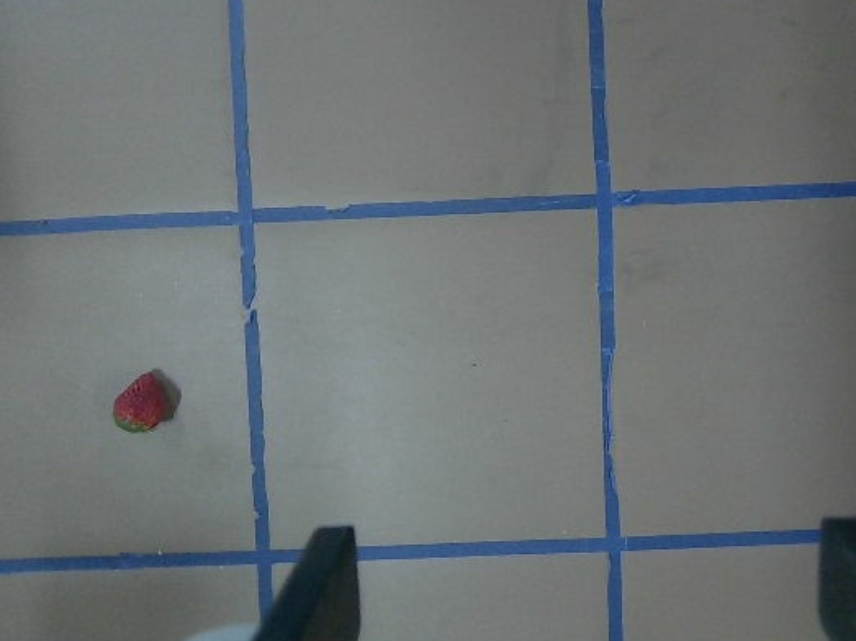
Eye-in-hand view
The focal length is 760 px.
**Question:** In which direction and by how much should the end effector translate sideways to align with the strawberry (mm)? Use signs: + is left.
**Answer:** +268

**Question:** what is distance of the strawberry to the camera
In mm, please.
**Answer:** 500

